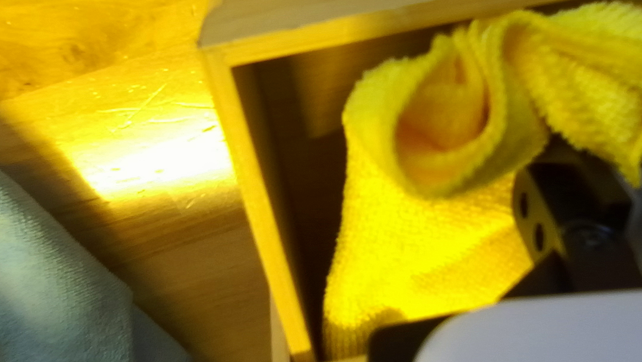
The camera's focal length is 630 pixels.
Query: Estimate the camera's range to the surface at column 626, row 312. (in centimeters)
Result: From where the picture was taken, the surface at column 626, row 312 is about 8cm away.
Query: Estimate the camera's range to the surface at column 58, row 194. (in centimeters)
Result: From where the picture was taken, the surface at column 58, row 194 is about 33cm away.
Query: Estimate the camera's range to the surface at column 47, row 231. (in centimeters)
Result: From where the picture was taken, the surface at column 47, row 231 is about 31cm away.
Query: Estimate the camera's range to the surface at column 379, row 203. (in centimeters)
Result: From where the picture was taken, the surface at column 379, row 203 is about 15cm away.
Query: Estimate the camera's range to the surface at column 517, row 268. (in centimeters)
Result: From where the picture was taken, the surface at column 517, row 268 is about 16cm away.
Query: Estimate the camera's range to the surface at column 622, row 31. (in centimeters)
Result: From where the picture was taken, the surface at column 622, row 31 is about 12cm away.
